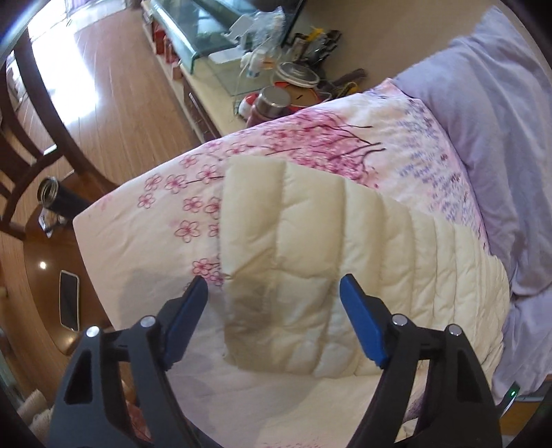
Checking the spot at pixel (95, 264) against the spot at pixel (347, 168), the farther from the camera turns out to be the spot at pixel (347, 168).
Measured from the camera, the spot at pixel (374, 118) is 188 mm away.
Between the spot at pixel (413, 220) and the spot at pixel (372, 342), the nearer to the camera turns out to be the spot at pixel (372, 342).
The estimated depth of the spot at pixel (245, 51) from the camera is 463 mm.
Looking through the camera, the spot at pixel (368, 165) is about 168 mm away.
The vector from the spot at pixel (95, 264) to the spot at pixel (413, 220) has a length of 260 mm.
